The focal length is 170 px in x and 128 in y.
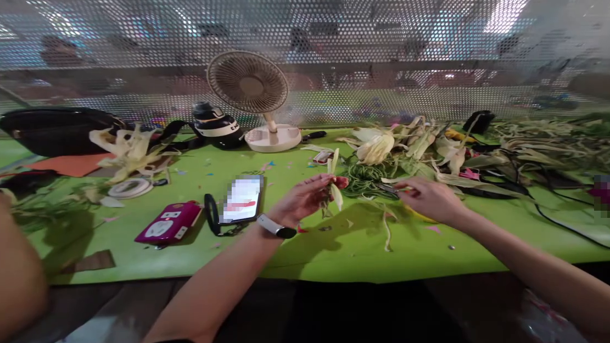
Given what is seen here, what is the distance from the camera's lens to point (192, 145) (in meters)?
0.692

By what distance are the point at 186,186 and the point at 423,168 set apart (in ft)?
2.097

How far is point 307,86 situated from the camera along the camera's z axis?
1.298 m

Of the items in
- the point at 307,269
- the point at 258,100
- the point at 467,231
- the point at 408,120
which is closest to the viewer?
the point at 467,231

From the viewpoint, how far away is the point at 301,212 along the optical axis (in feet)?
1.005

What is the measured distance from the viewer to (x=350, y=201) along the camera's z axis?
1.305ft

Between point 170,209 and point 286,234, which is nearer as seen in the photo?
point 286,234

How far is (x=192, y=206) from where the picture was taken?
451 mm

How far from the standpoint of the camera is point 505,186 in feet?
1.128

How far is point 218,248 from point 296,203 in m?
0.204

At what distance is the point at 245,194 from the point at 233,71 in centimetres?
39.8

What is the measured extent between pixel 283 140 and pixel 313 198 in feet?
1.194

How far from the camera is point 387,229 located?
322mm

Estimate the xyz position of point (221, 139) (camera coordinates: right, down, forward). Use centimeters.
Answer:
(-28.2, -15.2, 67.4)

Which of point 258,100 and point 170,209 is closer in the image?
point 170,209

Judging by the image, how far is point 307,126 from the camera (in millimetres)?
726

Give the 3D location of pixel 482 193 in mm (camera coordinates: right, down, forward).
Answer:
(430, 74, 343)

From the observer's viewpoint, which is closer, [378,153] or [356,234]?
[356,234]

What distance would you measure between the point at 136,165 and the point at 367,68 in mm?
772

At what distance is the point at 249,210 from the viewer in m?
0.430

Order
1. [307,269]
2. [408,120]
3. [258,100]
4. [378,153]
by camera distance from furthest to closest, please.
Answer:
[408,120] > [258,100] > [378,153] > [307,269]

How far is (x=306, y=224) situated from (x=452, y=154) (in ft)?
1.544

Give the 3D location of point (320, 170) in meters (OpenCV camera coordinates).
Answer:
(0.047, -0.005, 0.510)
